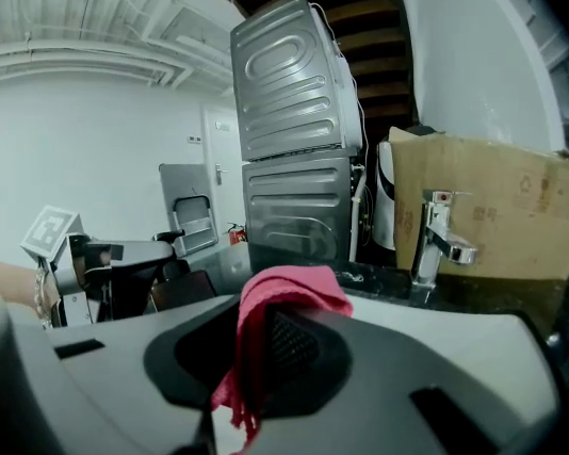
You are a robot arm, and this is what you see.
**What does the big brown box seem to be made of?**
It seems to be made of cardboard.

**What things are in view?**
Cloth, faucet, cardboard box, stacked metal panels, door, folded chair, marker cube, pipes

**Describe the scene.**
A pinkish-red cloth hangs in the foreground, in front of a dark countertop with a chrome faucet. Behind it are two stacked metallic appliance panels, a large cardboard box and a white wall with a door. Another device with a white marker cube is on the left, and pipes run along the ceiling.

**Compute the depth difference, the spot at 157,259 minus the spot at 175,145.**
Close to -1.48 m.

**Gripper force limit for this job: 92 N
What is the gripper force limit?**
92 N

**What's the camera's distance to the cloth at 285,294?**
The cloth at 285,294 sits about 0.10 m away.

